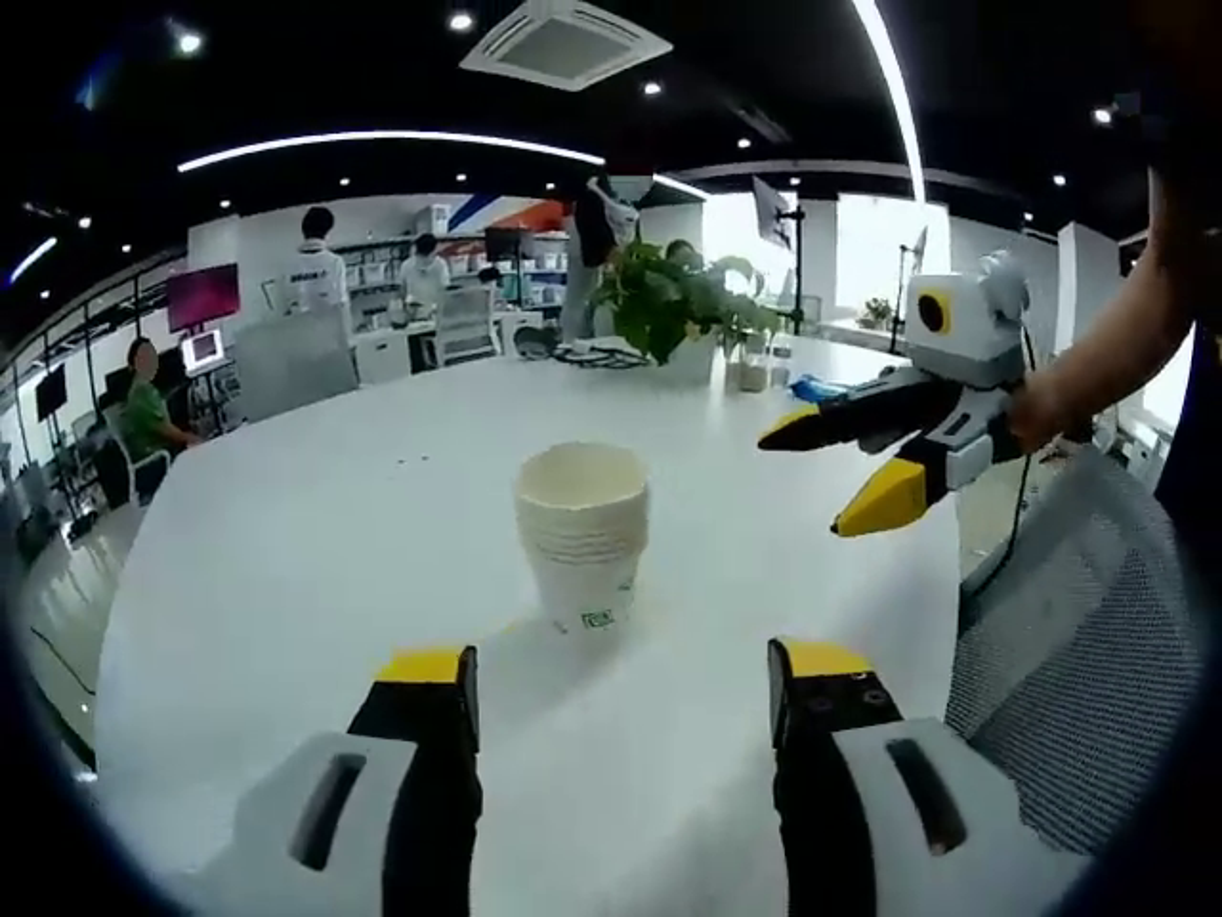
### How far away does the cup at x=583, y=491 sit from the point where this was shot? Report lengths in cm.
Around 22.1 cm

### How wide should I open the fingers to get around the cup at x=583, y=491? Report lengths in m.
Around 0.063 m

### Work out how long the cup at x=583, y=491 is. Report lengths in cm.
Around 10.9 cm

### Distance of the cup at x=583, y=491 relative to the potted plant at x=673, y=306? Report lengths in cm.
Around 58.9 cm

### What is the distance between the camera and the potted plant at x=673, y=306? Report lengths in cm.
Around 71.5 cm

